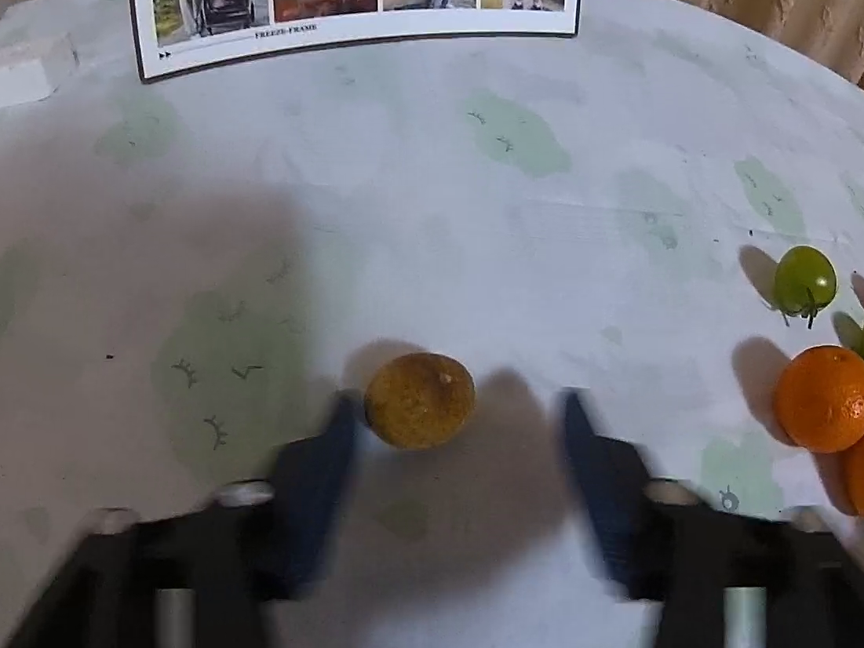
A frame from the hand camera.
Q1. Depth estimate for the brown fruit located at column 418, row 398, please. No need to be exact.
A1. 0.11 m.

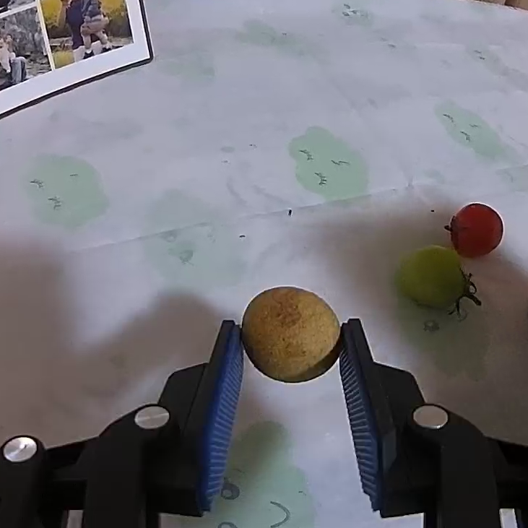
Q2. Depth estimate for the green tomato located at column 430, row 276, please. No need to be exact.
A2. 0.18 m.

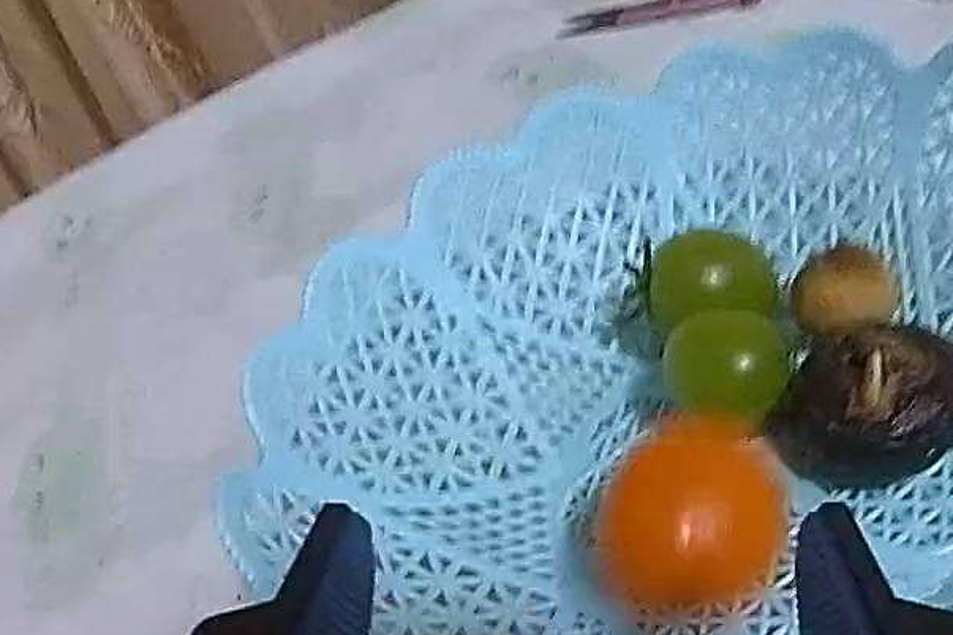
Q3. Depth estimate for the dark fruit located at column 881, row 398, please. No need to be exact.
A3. 0.19 m.

